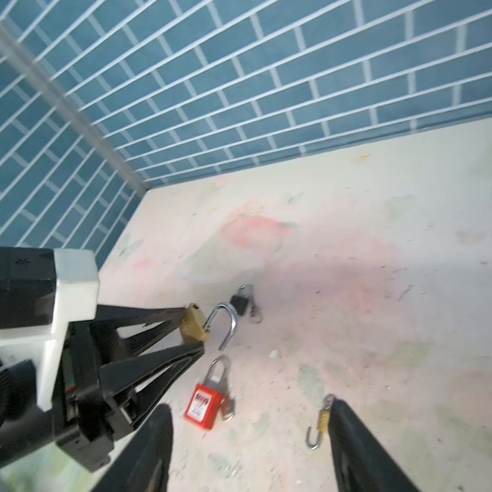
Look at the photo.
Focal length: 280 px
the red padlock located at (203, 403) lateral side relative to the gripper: left
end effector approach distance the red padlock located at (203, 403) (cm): 19.3
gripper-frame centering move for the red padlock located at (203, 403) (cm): left by 5.6, down by 24.9
